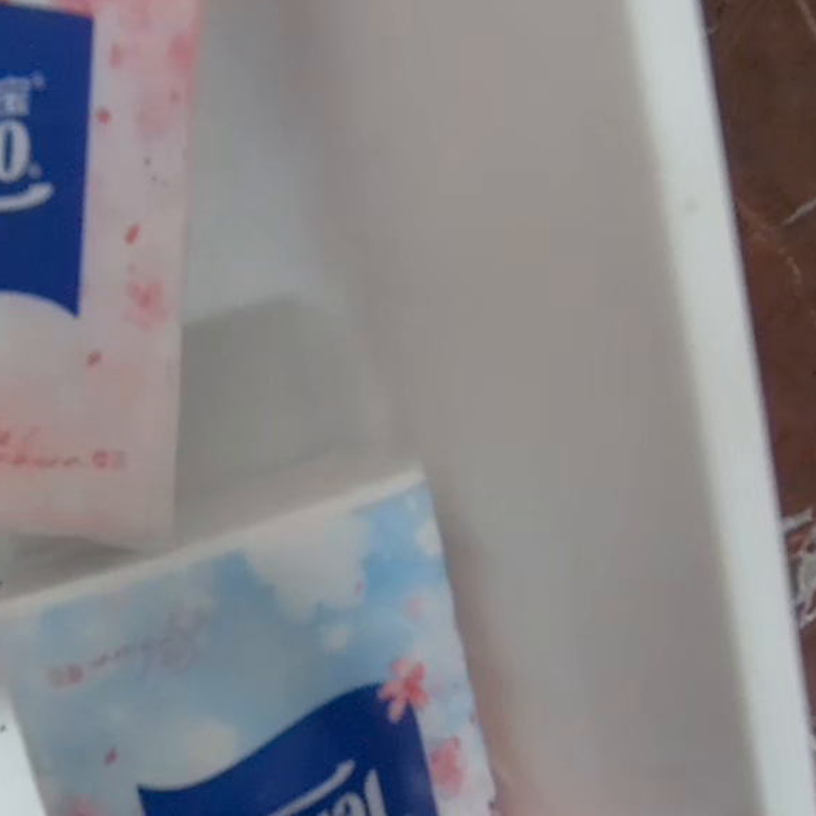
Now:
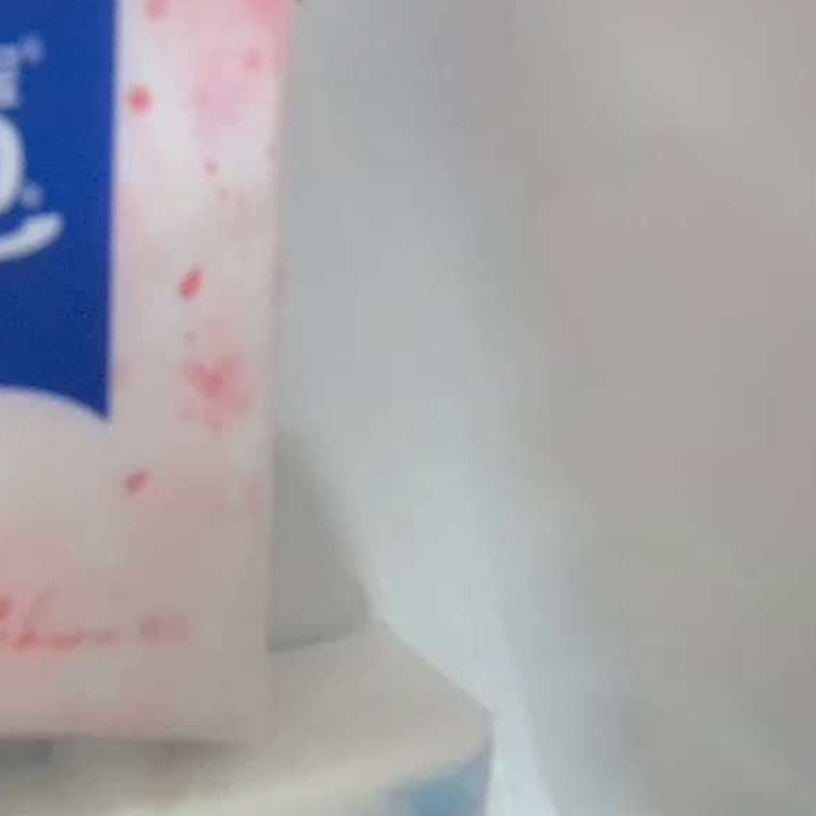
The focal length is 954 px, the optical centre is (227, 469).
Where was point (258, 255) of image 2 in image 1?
[172, 221]
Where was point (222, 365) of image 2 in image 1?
[151, 287]
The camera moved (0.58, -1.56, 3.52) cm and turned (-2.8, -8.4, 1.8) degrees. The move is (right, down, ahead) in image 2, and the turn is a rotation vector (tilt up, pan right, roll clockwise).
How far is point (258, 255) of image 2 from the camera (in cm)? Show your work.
Same point in image 1: (172, 221)
Lens distortion: small, but non-square pixels can throw off triangulation
Depth by eye ≈ 6.1 cm
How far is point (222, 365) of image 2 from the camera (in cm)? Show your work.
Same point in image 1: (151, 287)
Lens distortion: small, but non-square pixels can throw off triangulation
Depth by eye ≈ 6.2 cm
